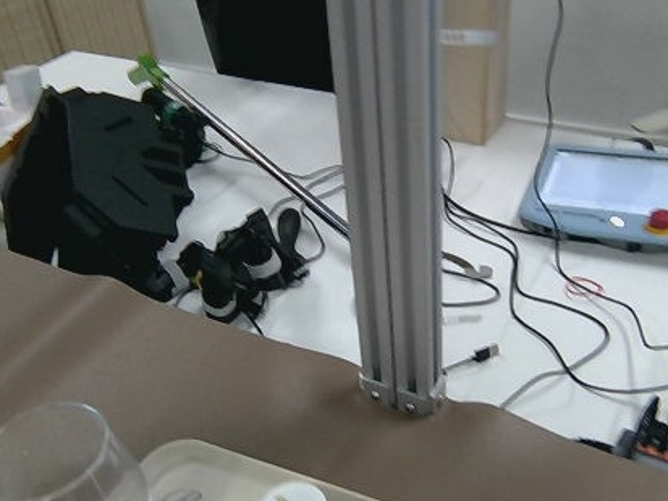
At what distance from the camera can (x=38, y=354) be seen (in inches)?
28.55

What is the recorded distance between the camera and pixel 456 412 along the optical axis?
0.608 m

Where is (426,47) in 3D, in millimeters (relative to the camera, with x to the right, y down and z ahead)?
(52, -115, 425)

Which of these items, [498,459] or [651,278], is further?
[651,278]

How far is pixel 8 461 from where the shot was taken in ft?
1.235

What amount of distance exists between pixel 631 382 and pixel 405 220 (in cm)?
39.1

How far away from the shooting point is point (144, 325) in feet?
2.439

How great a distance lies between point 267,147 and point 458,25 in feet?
1.210

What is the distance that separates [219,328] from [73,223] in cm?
25.5

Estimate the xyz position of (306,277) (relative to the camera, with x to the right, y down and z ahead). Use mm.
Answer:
(-34, 34, 947)

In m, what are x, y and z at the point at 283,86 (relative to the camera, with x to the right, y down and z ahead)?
(-0.095, -0.314, 1.448)

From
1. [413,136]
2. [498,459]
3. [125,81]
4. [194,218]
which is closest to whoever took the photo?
[413,136]

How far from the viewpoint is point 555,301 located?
86.5cm

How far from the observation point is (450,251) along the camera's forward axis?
967mm

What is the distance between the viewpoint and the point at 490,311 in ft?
2.834

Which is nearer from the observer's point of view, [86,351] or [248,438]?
[248,438]

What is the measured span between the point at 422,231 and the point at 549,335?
381 millimetres

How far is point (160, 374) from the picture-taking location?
68.6cm

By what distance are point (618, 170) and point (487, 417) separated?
563 millimetres

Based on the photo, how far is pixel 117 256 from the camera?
887 mm

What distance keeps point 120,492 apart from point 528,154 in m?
0.909

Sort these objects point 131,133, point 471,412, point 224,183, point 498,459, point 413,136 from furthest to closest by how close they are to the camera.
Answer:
point 224,183 > point 131,133 > point 471,412 > point 498,459 > point 413,136
